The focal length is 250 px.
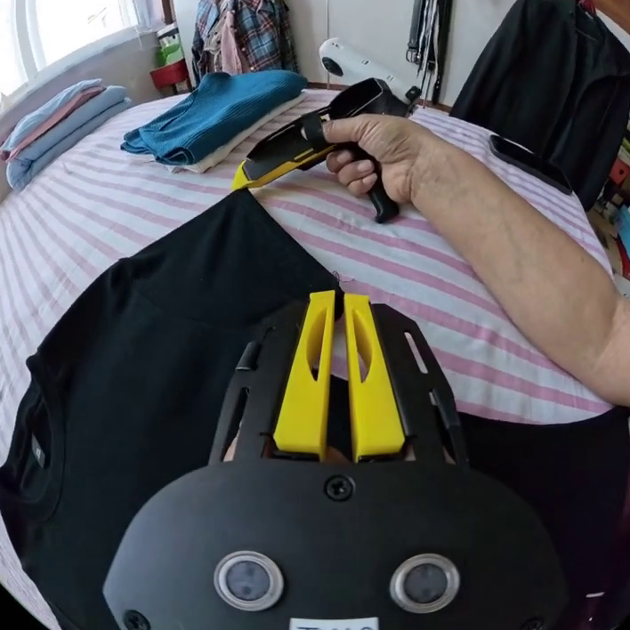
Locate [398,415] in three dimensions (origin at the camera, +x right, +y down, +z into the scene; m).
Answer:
(0.025, 0.031, 0.071)

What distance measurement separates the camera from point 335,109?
209 millimetres

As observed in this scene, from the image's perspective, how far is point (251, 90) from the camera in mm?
487

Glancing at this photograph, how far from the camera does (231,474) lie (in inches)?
2.06

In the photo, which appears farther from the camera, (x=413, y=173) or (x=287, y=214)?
(x=287, y=214)

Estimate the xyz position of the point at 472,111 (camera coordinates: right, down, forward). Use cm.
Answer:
(82.5, -106.2, 87.7)

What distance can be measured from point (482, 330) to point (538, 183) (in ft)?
1.421

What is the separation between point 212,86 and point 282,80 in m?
0.245

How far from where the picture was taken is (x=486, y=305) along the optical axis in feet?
0.697

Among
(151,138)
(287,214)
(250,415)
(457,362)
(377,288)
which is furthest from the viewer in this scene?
(151,138)

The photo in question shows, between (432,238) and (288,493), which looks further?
(432,238)

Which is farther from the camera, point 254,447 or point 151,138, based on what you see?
point 151,138

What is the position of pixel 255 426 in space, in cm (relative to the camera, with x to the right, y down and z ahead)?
(-1.8, 3.3, 6.9)

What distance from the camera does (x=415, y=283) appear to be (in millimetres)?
228

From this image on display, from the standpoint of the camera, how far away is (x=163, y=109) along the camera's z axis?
0.677 m

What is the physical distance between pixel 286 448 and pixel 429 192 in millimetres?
243

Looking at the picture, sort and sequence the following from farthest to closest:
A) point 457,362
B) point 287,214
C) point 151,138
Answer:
point 151,138
point 287,214
point 457,362

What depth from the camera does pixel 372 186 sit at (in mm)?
252

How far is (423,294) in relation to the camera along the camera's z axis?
22.2cm

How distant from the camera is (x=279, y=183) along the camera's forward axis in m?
0.309

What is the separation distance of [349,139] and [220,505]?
28.0 cm

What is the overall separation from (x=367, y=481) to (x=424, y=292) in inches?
8.08

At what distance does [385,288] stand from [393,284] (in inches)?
0.39
